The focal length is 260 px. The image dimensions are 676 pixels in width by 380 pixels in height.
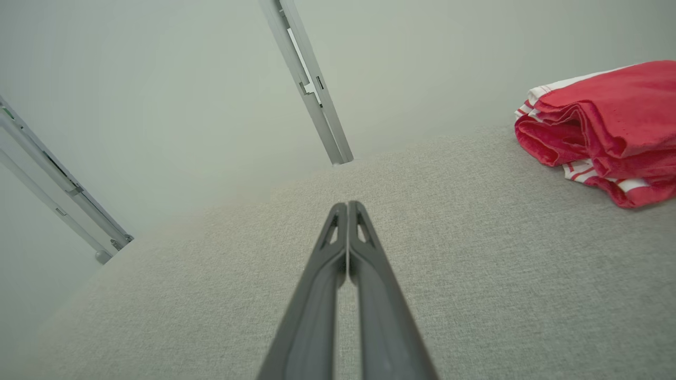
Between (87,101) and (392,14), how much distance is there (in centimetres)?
99.3

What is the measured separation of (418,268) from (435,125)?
23.90 inches

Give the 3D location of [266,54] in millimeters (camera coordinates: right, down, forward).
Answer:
(-193, -366, 705)

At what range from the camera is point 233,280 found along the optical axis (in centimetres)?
31.6

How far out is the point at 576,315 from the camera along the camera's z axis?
0.16 meters

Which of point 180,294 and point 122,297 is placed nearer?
point 180,294

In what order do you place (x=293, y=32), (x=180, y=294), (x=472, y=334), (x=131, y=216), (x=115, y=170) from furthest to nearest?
(x=131, y=216)
(x=115, y=170)
(x=293, y=32)
(x=180, y=294)
(x=472, y=334)

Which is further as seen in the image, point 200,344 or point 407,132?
point 407,132

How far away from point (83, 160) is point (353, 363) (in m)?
1.26

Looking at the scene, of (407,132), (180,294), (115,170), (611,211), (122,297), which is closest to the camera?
(611,211)

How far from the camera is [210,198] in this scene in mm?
987

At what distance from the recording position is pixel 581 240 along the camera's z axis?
0.20 meters

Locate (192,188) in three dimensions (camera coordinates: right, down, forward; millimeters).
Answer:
(-546, -3, 975)

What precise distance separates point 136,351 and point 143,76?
80.0cm

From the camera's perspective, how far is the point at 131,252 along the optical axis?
0.55m

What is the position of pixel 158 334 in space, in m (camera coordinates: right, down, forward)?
(-0.206, 0.168, 0.292)

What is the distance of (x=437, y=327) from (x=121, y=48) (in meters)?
1.02

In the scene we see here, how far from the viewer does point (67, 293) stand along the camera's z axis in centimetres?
90.1

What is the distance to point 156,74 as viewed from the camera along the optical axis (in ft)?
2.49

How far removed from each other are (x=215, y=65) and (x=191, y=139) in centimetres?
27.0

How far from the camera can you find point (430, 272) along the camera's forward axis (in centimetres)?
22.7

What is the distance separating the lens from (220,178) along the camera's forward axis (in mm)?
937

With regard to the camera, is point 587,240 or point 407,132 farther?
point 407,132
